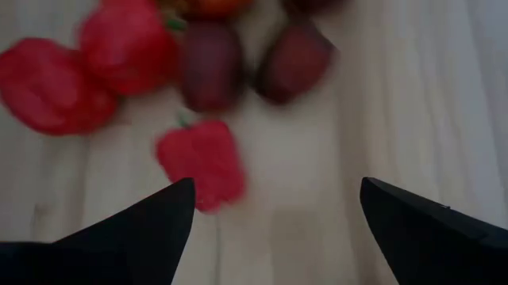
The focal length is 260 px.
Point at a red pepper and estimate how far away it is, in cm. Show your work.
Position in the image: (201, 161)
Edge pixels: (184, 127), (224, 203)
Size in pixels = √((224 − 184)² + (203 − 127)²) = 86 px
Real size ≈ 6.4 cm
Distance from the camera = focal length × real size / size in pixels = 260 × 6.4 / 86 = 19.3 cm
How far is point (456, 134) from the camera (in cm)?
23.6
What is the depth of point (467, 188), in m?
0.227
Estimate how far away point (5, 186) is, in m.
0.258
